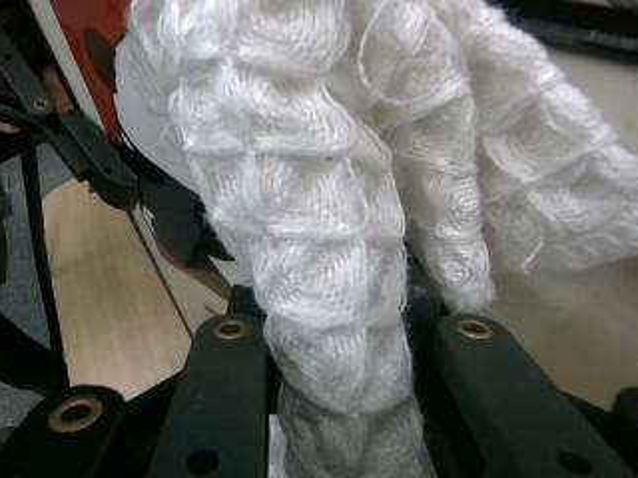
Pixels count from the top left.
**Now find how far point (94, 140) is from point (310, 68).
1) 0.130 metres 2) 0.085 metres**
1)

**Which is the closer of the two, point (94, 140) or the white cloth at (349, 200)?
1) point (94, 140) 2) the white cloth at (349, 200)**
2)

**Determine whether point (399, 146) is located at a distance greater than 0.05 metres from the camera.
1) No 2) Yes**
2)

**Please report the distance between the lens and point (353, 20).
1) 0.120 metres 2) 0.063 metres**
2)

